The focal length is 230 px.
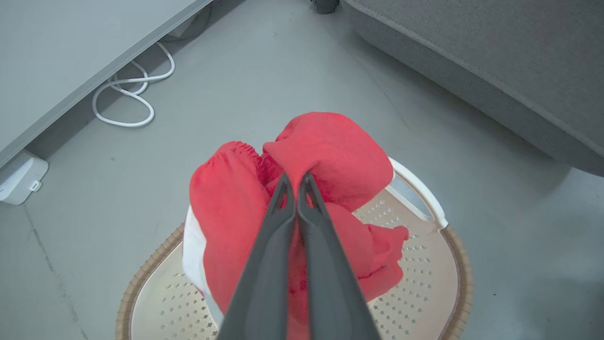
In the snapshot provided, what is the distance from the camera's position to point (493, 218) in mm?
358

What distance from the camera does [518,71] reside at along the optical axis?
276mm

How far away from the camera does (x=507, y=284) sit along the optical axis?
12.71 inches

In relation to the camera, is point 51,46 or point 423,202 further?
point 51,46

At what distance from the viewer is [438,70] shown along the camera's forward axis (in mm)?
369

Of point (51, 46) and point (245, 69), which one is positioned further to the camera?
point (245, 69)

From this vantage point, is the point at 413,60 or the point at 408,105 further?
the point at 408,105

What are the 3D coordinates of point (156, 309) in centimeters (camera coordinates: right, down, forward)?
(-14.9, 15.1, 22.8)

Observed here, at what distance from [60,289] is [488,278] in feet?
2.192

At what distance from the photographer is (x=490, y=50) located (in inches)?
11.17

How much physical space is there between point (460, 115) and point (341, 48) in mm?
276

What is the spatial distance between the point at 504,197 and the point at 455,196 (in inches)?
3.22

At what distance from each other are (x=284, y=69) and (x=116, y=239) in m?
0.439

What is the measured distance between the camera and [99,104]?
1.548ft

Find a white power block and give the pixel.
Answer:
[16, 177]

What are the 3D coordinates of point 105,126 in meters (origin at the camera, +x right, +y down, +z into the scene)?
(-0.398, -0.072, 0.453)

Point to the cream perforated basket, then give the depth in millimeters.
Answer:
[457,265], 207 millimeters

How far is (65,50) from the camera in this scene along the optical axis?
345 millimetres

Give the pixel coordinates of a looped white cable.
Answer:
[127, 95]

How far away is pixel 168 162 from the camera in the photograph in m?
0.419
